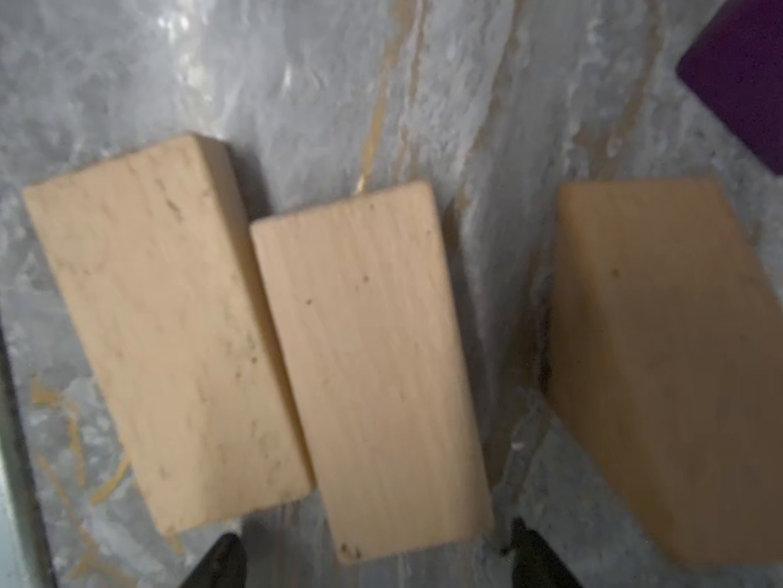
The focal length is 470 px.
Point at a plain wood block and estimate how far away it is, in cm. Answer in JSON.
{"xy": [349, 259], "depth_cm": 7.3}
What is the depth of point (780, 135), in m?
0.079
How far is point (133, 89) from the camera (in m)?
0.081
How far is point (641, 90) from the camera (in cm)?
8.3
